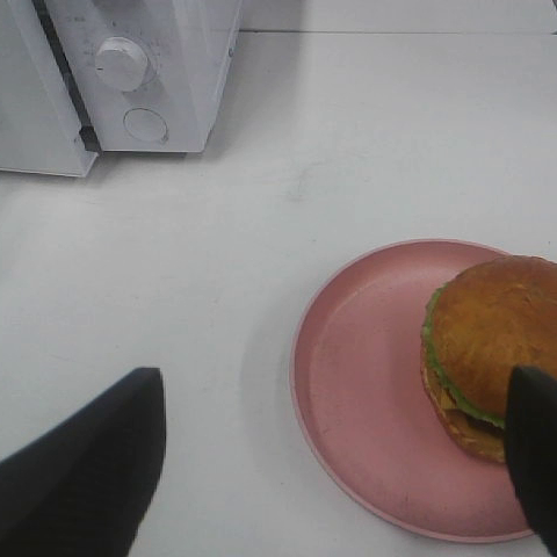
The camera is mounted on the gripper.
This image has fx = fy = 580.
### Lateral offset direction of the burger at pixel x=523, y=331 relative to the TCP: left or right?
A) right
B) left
A

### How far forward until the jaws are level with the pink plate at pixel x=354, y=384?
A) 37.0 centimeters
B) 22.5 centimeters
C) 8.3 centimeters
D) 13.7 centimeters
B

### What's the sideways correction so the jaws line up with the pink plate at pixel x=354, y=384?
right 1.6 centimeters

